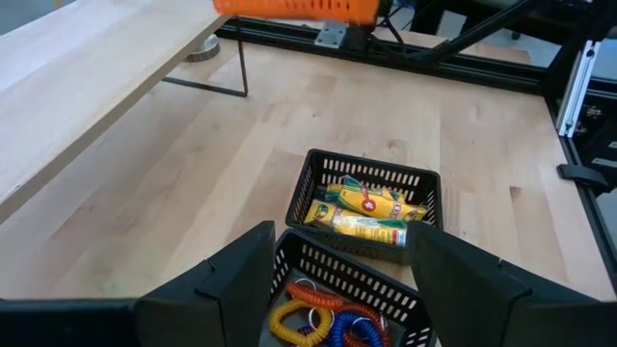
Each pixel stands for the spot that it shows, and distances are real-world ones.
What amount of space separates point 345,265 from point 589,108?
1.936 feet

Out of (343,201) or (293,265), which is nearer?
(293,265)

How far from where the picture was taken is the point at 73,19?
37.7 centimetres

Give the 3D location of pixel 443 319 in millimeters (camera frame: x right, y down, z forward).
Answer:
(35, 38, 83)

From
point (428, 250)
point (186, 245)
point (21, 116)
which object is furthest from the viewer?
point (186, 245)

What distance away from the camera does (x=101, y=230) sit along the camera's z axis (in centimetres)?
35.3

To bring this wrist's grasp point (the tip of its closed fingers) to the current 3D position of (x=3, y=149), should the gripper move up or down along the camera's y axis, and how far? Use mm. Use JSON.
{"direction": "up", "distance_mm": 39}

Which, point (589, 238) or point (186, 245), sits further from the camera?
point (589, 238)

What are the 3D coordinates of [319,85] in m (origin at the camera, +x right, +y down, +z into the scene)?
(0.015, -0.165, 0.564)

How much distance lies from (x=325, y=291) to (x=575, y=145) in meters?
0.47

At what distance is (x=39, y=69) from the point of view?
0.992ft

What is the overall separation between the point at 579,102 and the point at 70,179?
75.8 cm

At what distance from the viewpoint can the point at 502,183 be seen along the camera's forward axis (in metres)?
0.42

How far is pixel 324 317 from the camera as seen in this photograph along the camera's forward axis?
11.15 inches

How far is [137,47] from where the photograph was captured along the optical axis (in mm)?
338

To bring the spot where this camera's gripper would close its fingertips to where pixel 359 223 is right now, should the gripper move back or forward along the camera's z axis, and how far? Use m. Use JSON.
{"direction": "forward", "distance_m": 0.206}

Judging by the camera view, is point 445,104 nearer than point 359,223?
No

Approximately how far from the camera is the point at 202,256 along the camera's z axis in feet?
1.11

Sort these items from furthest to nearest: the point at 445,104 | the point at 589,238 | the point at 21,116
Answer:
1. the point at 445,104
2. the point at 589,238
3. the point at 21,116

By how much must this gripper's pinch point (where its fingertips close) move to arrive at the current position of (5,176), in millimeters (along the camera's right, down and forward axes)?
(-220, -19, 103)

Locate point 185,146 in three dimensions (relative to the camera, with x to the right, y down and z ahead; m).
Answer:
(-0.180, -0.043, 0.448)

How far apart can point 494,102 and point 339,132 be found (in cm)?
29.6

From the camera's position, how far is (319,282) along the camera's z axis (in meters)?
0.32

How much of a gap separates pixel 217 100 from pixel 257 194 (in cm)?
21.4

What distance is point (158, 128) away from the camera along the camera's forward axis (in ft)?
1.55

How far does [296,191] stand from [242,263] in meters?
0.27

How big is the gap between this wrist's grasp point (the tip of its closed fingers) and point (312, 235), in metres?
0.21
